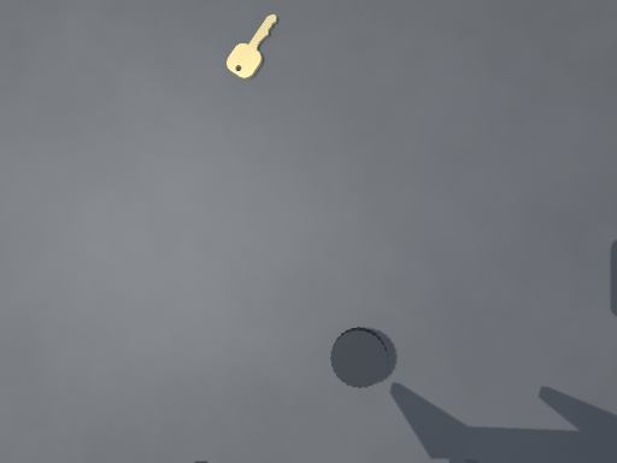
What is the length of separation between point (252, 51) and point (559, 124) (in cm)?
18.6

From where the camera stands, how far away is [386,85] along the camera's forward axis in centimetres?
26.7

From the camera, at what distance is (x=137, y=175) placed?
288mm

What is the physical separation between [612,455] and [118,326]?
0.293 metres

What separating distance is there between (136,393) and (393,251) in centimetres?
18.2

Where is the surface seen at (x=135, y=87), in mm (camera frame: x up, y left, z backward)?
(94, 113, -291)

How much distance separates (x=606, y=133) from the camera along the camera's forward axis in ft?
0.811

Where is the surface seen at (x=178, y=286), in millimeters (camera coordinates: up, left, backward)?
(-34, 81, -279)

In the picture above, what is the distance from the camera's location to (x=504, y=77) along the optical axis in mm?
257

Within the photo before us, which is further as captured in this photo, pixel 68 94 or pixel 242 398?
pixel 68 94

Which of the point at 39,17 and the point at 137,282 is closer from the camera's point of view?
the point at 137,282

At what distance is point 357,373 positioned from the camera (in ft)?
0.816

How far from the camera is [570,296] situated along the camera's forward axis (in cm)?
24.5

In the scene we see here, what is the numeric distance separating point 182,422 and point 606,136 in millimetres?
297

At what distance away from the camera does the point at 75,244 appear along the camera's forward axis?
292 mm

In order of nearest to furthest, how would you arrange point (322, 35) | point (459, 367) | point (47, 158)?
point (459, 367)
point (322, 35)
point (47, 158)

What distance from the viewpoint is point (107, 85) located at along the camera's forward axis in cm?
29.5

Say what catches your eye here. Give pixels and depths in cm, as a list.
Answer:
- key (250, 52): 27.8 cm
- cap (359, 357): 24.9 cm
